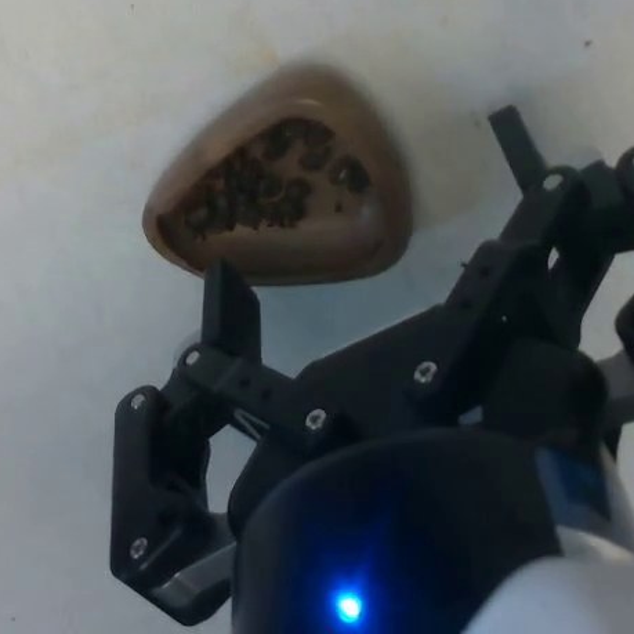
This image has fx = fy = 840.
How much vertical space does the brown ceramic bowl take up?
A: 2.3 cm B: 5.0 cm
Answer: A
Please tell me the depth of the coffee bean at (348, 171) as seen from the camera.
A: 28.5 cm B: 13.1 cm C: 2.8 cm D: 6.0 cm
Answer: A
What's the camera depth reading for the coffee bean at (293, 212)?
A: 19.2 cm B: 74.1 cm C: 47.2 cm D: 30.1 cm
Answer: D
